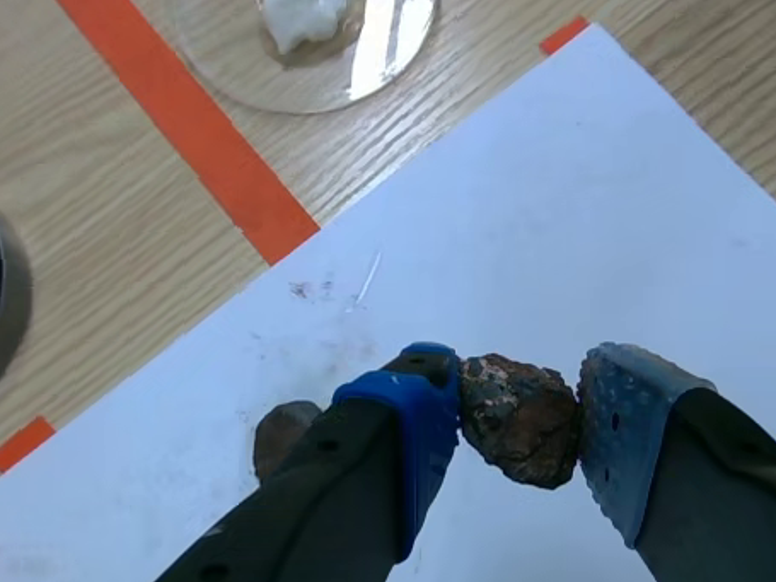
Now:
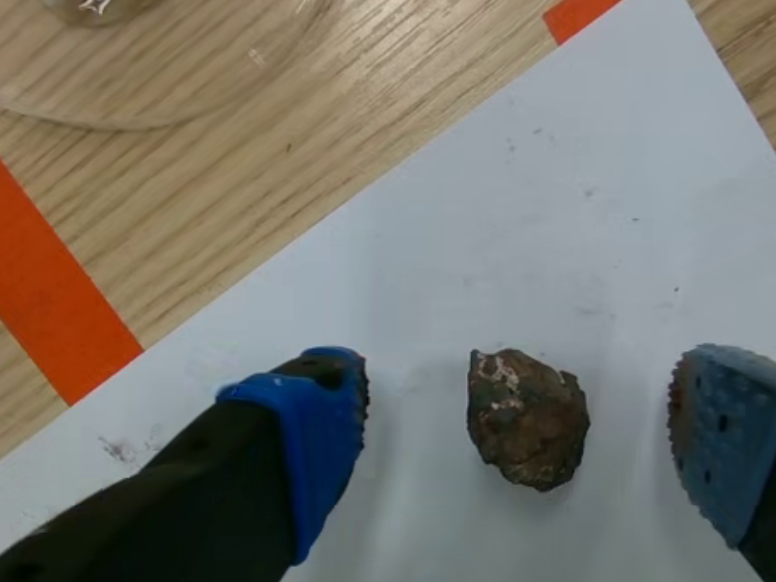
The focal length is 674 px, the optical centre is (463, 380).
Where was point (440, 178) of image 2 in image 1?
[492, 122]
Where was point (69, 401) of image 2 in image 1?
[269, 263]
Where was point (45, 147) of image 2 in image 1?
[267, 126]
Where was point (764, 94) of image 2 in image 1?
[659, 71]
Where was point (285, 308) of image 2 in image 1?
[408, 196]
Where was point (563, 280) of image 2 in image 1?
[568, 167]
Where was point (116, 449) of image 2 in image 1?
[300, 289]
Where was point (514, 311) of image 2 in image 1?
[542, 186]
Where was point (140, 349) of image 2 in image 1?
[319, 227]
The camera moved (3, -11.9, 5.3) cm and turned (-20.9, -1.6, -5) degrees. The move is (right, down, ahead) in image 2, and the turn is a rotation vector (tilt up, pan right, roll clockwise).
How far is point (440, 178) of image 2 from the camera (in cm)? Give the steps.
In image 1: (492, 122)
Lens distortion: small
With the camera's turn undone = (492, 122) rotated by (20.9, 1.6, 5) degrees = (562, -219)
Shift in y = -219 - 178 = -397 px
Pixels from centre = -219 - 380 = -599 px
Depth = (focal length * move down - pixels from centre * move ahead) / shift = (674 * (-11.9) - (-599) * 5.3) / (-397) = (-8020.6 - (-3174.7)) / (-397) = -4845.9 / (-397) = 12.2 cm
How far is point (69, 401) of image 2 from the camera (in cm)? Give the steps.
In image 1: (269, 263)
Lens distortion: small
With the camera's turn undone = (269, 263) rotated by (20.9, 1.6, 5) degrees = (286, -38)
Shift in y = -38 - 401 = -439 px
Pixels from centre = -38 - 380 = -418 px
Depth = (focal length * move down - pixels from centre * move ahead) / shift = (674 * (-11.9) - (-418) * 5.3) / (-439) = (-8020.6 - (-2215.4)) / (-439) = -5805.2 / (-439) = 13.2 cm
